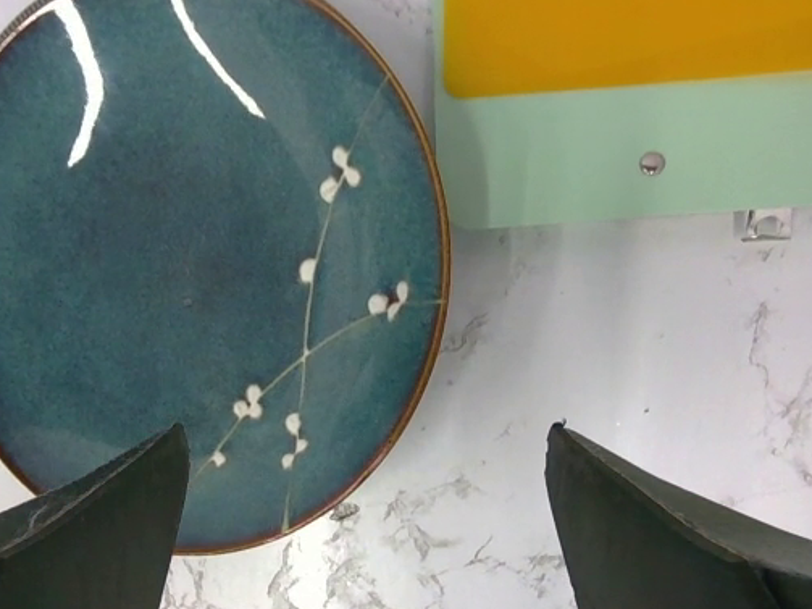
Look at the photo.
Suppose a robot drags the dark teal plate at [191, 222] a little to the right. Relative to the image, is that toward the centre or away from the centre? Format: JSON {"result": "toward the centre"}
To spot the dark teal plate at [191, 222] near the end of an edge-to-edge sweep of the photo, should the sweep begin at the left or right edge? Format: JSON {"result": "right"}
